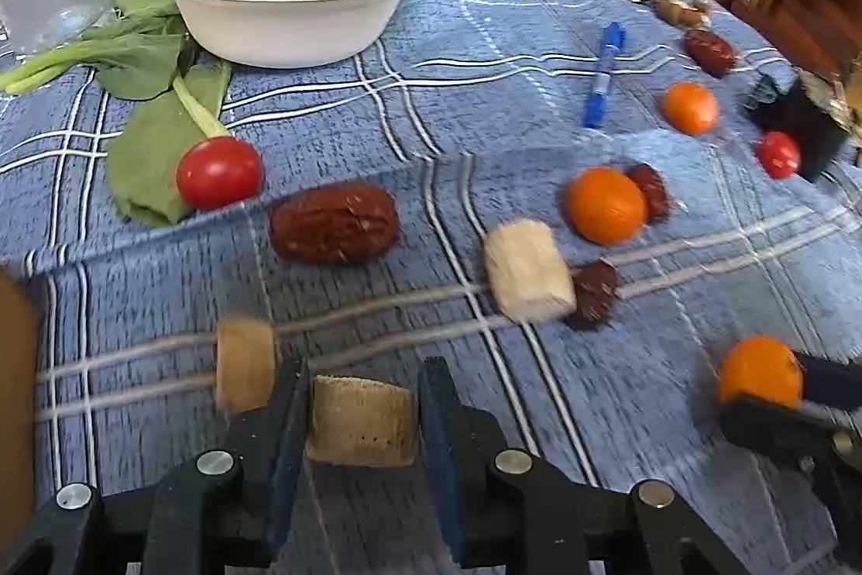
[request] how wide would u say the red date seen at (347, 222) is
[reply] 2.6 cm.
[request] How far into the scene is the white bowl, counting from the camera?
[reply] 19.7 cm.
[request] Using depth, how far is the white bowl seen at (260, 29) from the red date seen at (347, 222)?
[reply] 10.8 cm.
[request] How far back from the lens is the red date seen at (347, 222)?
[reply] 15.6 cm.
